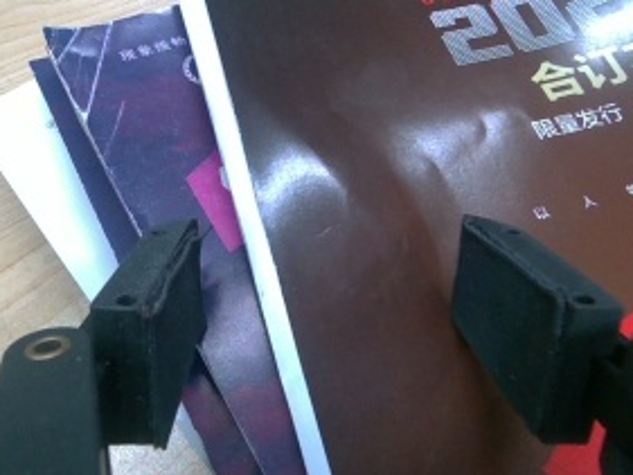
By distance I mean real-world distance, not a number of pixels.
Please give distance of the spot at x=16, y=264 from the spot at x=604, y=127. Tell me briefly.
About 0.172 metres apart.
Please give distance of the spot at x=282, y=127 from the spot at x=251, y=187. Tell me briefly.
About 0.018 metres apart.
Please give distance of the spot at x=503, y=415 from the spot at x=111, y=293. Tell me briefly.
About 0.068 metres apart.
